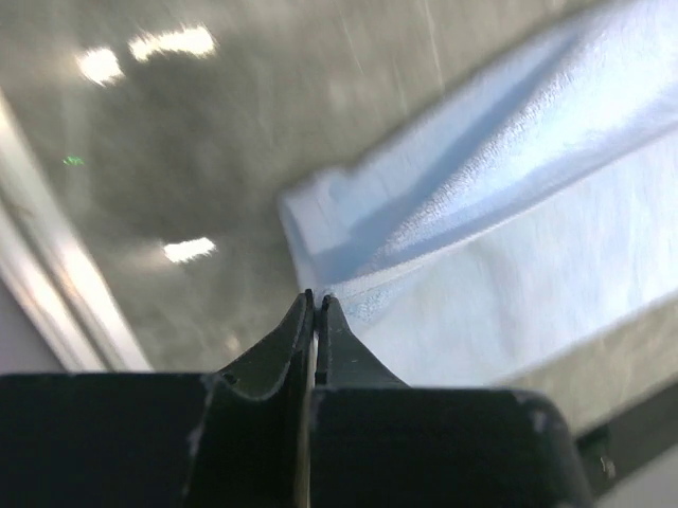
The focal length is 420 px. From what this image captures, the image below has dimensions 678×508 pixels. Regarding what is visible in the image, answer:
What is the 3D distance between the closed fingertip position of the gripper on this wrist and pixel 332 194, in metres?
0.081

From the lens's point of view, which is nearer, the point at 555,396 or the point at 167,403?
the point at 167,403

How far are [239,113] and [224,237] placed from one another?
59mm

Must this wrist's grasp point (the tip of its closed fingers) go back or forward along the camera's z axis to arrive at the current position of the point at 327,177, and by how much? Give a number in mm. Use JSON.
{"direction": "forward", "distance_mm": 61}

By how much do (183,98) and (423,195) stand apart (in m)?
0.130

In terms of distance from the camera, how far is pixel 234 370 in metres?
0.080

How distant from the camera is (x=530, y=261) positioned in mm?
283

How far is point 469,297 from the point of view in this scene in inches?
10.83

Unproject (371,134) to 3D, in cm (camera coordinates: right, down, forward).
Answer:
(1.7, -6.2, 21.0)

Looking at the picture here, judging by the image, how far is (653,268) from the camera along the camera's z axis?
13.35 inches

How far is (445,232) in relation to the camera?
9.65 inches

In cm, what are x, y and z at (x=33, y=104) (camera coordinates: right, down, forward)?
(-11.6, -5.8, 15.6)

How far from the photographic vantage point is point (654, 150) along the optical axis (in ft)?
0.925

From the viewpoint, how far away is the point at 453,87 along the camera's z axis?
217mm

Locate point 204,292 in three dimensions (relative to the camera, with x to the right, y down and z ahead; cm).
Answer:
(-6.7, 1.8, 20.9)

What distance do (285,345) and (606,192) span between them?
0.278 meters

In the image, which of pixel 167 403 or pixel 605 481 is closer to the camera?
pixel 167 403

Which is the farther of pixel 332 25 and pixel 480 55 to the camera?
pixel 480 55

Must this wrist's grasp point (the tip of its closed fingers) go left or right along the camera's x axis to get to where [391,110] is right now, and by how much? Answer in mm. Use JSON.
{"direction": "right", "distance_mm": 33}

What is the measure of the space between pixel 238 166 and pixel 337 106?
2.17 inches

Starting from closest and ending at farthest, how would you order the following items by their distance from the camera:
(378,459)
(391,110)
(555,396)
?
(378,459) → (391,110) → (555,396)

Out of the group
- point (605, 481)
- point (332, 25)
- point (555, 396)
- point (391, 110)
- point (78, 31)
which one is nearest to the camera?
point (78, 31)

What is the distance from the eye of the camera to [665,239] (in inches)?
12.92

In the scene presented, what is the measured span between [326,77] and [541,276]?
8.13 inches

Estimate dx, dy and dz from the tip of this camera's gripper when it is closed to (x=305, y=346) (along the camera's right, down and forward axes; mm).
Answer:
(-2, 4, -51)

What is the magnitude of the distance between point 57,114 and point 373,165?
0.139 meters

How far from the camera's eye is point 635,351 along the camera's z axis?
38.2 cm
